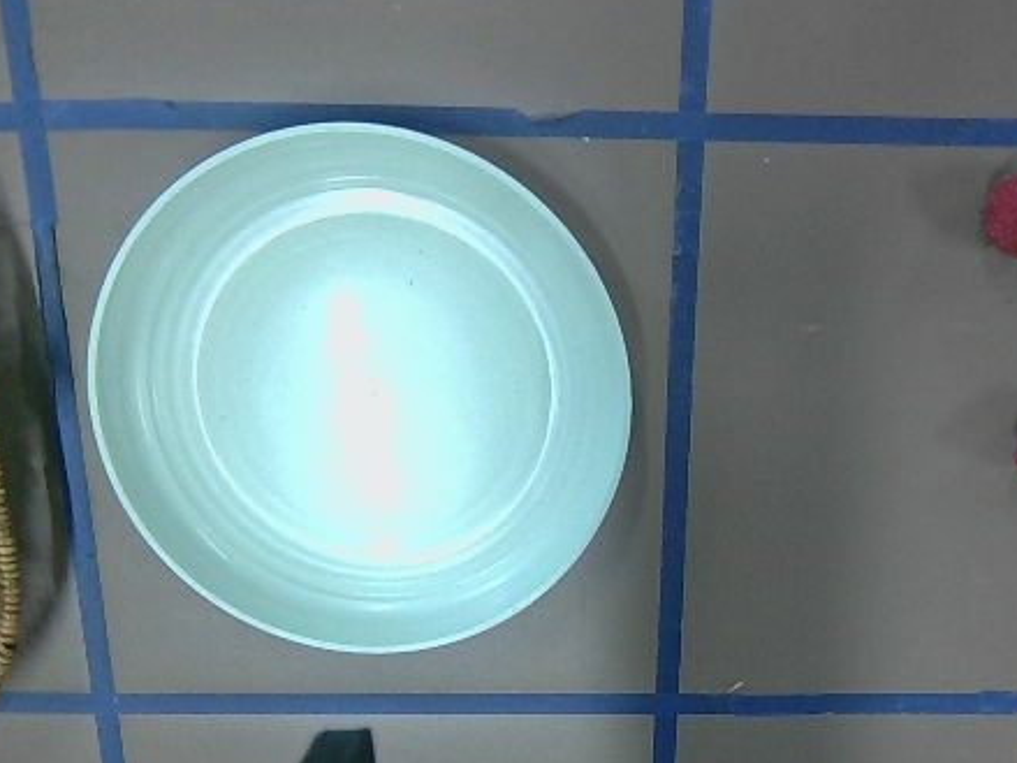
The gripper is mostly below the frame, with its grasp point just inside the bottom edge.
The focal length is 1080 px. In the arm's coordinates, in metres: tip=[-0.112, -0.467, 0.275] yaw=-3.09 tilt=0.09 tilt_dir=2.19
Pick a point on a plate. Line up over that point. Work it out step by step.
Plate: pixel (360, 372)
Going straight down, the gripper lands at: (634, 397)
Error right in the picture ≈ -0.103 m
Error up in the picture ≈ 0.009 m
Picture right, in the arm's axes = (cos(yaw), sin(yaw)) = (cos(-3.09), sin(-3.09)) = (-0.999, -0.052)
Picture up, in the arm's axes = (-sin(yaw), cos(yaw)) = (0.052, -0.999)
Move = error right * picture right + error up * picture up = -0.103 * (-0.999, -0.052) + 0.009 * (0.052, -0.999) = (0.103, -0.004) m
Target = tip + move = (-0.112, -0.467) + (0.103, -0.004) = (-0.009, -0.471) m
Length of the move = sqrt(0.103^2 + (-0.004)^2) = 0.103 m
Already lined up (within 0.02 m)? 0.103 >= 0.02, so no
